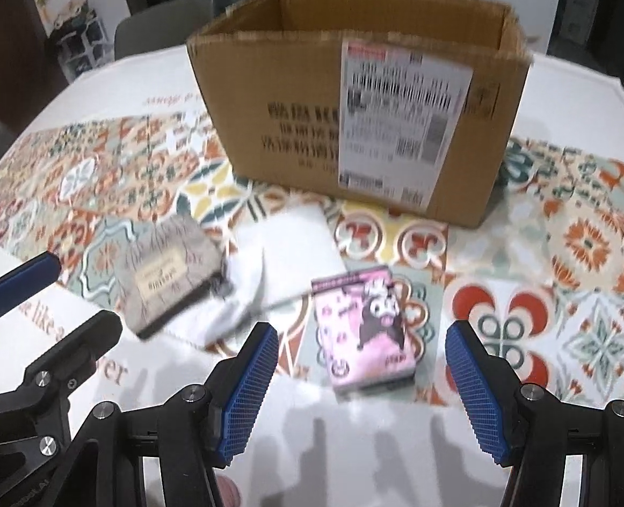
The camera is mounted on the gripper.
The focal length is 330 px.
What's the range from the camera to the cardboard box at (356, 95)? The camera is 18.1cm from the cardboard box at (356, 95).
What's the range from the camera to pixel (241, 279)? The camera is 24.6cm from pixel (241, 279).
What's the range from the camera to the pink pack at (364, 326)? The camera is 18.9cm from the pink pack at (364, 326).
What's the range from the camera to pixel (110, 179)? The camera is 36.8cm from pixel (110, 179).
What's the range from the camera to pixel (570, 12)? The camera is 172.9cm from pixel (570, 12).
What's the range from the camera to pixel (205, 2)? The camera is 57.6cm from pixel (205, 2).
